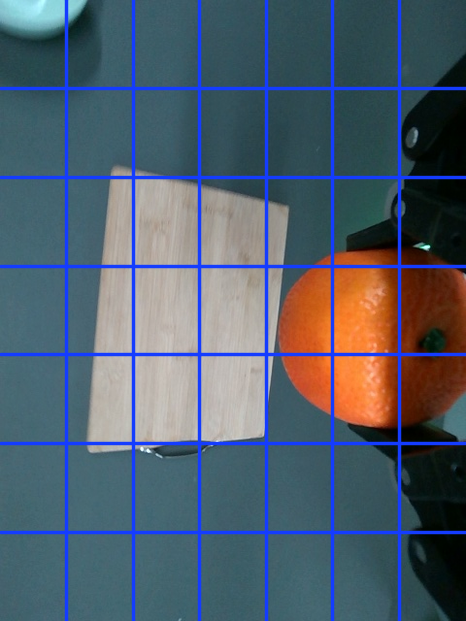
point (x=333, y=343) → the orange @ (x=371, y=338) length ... 0.012 m.
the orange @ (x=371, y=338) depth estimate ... 0.118 m.
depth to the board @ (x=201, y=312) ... 0.481 m.
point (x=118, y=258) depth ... 0.432 m.
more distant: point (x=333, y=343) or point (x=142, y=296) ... Point (x=142, y=296).
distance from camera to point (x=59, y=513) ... 0.437 m.
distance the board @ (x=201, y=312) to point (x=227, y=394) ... 0.118 m.
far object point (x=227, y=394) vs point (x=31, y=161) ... Point (x=227, y=394).
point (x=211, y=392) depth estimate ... 0.497 m.
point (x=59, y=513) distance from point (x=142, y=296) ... 0.273 m.
